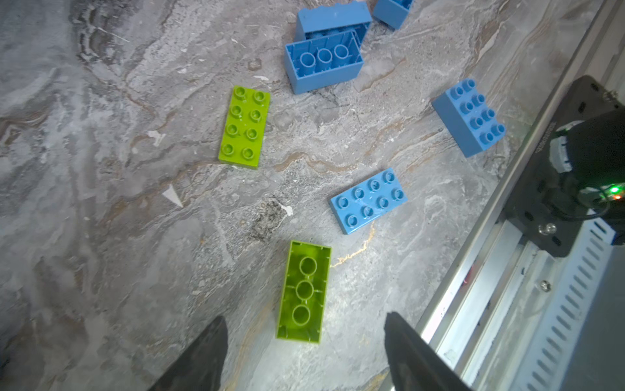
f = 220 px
Question: By how much, and which way, is the legos off to the side of the gripper? Round it.
Answer: left 0.05 m

Question: If I want the jaws centered on the legos vertically in the wrist view, how far up or down do I go? Round it.
Answer: up 0.06 m

